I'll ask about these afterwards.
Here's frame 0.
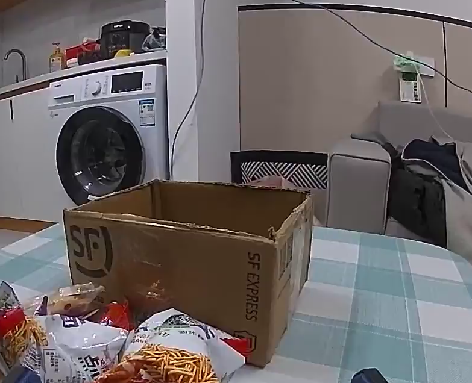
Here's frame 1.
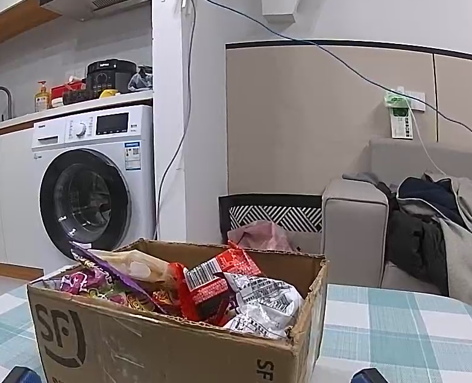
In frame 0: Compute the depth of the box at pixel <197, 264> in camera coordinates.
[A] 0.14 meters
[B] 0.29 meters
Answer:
B
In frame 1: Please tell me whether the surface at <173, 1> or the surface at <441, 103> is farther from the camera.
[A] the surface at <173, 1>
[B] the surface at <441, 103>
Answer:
B
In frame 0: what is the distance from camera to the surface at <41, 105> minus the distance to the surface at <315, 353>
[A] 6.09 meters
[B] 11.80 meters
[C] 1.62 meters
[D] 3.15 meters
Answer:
C
